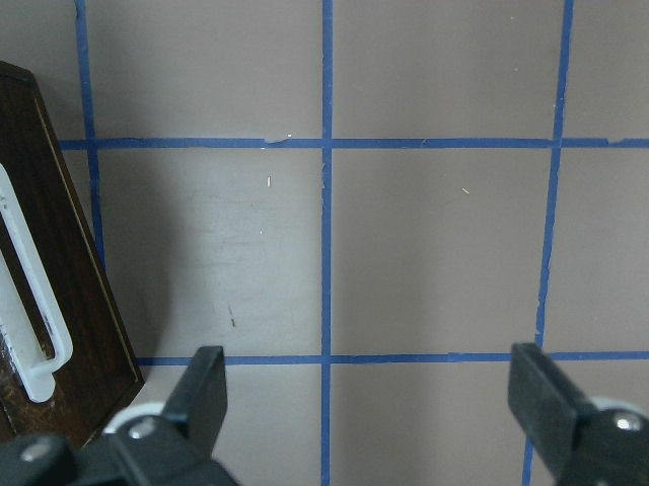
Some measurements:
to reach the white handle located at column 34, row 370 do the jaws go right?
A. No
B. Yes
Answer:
A. No
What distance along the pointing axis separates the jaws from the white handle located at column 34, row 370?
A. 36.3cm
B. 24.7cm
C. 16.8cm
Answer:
C. 16.8cm
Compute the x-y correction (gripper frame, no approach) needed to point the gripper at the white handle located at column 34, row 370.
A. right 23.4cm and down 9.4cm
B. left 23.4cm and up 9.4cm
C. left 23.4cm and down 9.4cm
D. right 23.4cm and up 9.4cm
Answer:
C. left 23.4cm and down 9.4cm
